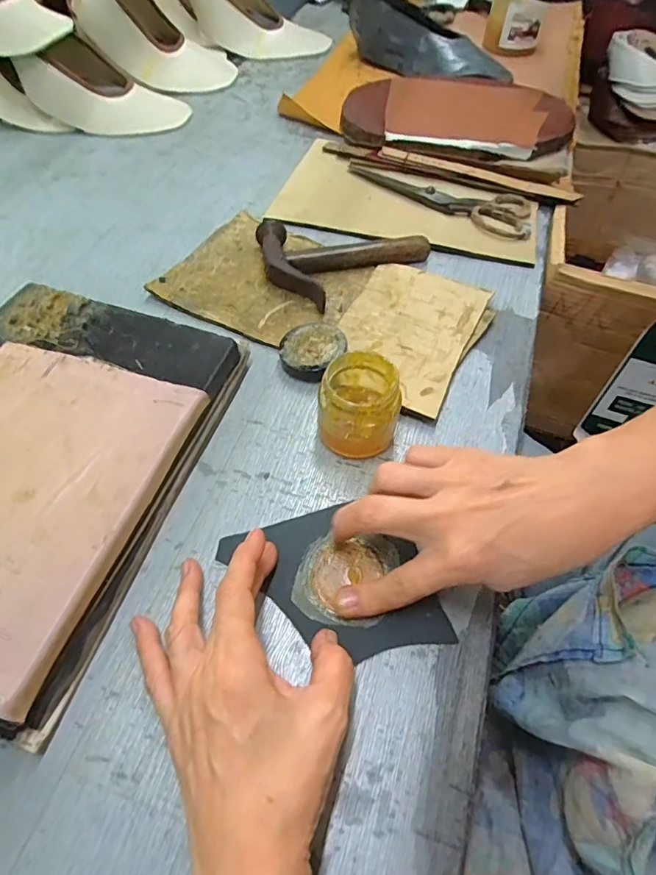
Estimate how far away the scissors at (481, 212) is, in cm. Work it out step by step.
Edge pixels: (348, 169), (530, 215)
Physical size parallel to the image plane ≈ 22.0 cm
Apparent size = √((530 - 348)² + (215 - 169)²) = 188 px
Focal length ≈ 490 px
Distance from the camera = focal length × physical size / apparent size = 490 × 22.0 / 188 = 57.3 cm
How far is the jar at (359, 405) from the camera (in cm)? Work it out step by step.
Edge pixels: (359, 350), (359, 459)
Physical size parallel to the image plane ≈ 8.1 cm
Apparent size = 459 - 350 = 109 px
Distance from the camera = focal length × physical size / apparent size = 490 × 8.1 / 109 = 36.4 cm
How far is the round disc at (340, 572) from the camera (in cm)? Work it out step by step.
Edge pixels: (299, 565), (399, 565)
Physical size parallel to the image plane ≈ 6.6 cm
Apparent size = 399 - 299 = 100 px
Distance from the camera = focal length × physical size / apparent size = 490 × 6.6 / 100 = 32.3 cm
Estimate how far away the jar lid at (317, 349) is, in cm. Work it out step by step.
Edge pixels: (278, 349), (347, 349)
Physical size parallel to the image plane ≈ 6.0 cm
Apparent size = 347 - 278 = 69 px
Distance from the camera = focal length × physical size / apparent size = 490 × 6.0 / 69 = 42.6 cm
